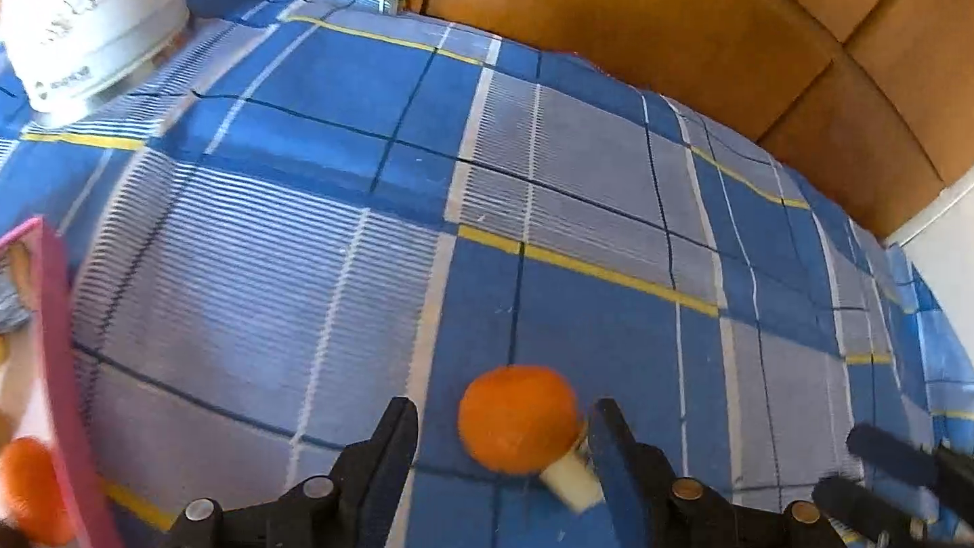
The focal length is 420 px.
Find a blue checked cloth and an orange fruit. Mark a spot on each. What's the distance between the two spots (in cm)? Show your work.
Blue checked cloth: pixel (342, 208), depth ≈ 17.9 cm
Orange fruit: pixel (519, 419), depth ≈ 13.1 cm
Offset in the image plane ≈ 11.3 cm
Depth offset = 17.9 − 13.1 = 4.8 cm
Straight-line distance = √(offset in the image plane² + depth offset²) = √(11.3² + 4.8²) = 12.3 cm
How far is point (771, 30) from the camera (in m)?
0.273
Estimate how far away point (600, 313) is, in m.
0.204
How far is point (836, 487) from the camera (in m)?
0.107
